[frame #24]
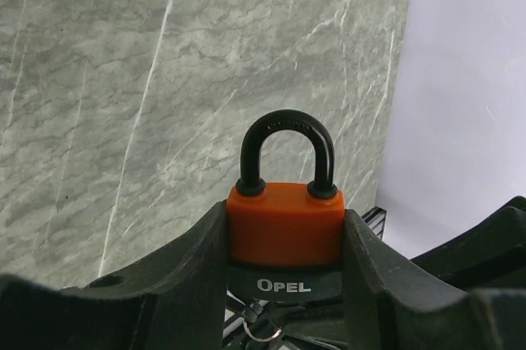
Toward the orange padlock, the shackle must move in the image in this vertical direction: down.
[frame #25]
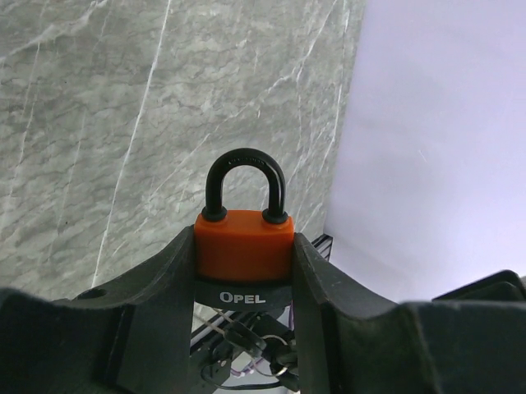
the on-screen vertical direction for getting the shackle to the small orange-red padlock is down
